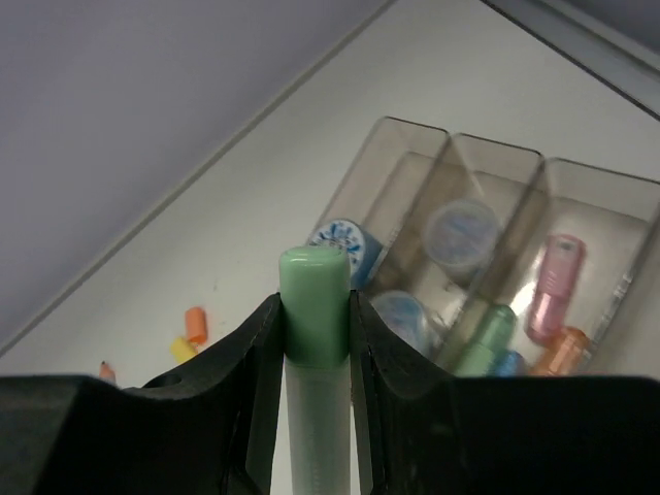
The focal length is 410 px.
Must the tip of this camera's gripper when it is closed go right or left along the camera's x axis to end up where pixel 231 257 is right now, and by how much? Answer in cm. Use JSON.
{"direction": "left", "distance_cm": 12.1}

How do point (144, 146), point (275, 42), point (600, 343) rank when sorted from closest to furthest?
point (600, 343) → point (275, 42) → point (144, 146)

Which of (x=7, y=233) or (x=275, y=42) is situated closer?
(x=275, y=42)

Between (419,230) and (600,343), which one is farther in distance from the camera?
(419,230)

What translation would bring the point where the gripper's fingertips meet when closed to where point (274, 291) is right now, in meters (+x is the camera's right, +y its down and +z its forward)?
(-0.059, 0.026, 0.308)

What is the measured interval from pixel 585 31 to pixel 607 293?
264 millimetres

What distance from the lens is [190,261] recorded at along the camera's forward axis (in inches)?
21.57

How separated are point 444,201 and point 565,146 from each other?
0.375ft

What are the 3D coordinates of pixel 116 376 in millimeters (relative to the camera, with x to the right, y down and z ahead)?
(-290, 170, 543)

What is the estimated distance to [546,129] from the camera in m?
0.365

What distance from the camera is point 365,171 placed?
0.433m

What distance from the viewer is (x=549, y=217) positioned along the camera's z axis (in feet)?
1.071

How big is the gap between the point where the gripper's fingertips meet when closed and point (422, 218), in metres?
0.221

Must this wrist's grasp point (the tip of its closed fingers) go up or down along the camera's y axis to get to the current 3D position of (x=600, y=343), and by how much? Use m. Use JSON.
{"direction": "down", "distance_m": 0.044}

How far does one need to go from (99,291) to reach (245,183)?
30.7 centimetres

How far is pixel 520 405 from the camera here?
33 mm

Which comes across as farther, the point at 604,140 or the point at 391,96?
the point at 391,96

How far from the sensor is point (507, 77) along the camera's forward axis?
403mm

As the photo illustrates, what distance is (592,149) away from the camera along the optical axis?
339mm

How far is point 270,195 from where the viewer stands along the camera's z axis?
0.514 m

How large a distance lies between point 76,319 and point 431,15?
673 millimetres

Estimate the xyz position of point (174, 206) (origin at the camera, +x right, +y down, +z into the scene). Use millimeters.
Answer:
(-236, -66, 610)

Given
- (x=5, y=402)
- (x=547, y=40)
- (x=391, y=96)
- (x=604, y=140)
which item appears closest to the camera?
(x=5, y=402)

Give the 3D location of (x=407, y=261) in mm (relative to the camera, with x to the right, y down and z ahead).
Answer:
(65, 9, 352)

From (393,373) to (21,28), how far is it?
0.555 meters

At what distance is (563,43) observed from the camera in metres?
0.392

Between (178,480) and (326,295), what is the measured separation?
8.7 cm
